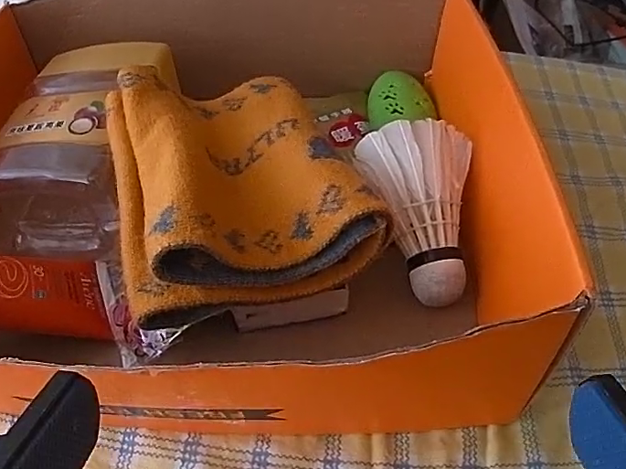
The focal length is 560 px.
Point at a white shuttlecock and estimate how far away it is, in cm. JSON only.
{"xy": [416, 165], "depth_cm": 25.7}
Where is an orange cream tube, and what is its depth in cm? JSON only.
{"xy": [9, 293], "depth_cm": 21.8}
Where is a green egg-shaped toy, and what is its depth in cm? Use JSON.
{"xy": [395, 95], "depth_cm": 33.5}
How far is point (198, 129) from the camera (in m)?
0.260
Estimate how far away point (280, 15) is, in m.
0.341
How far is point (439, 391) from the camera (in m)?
0.185
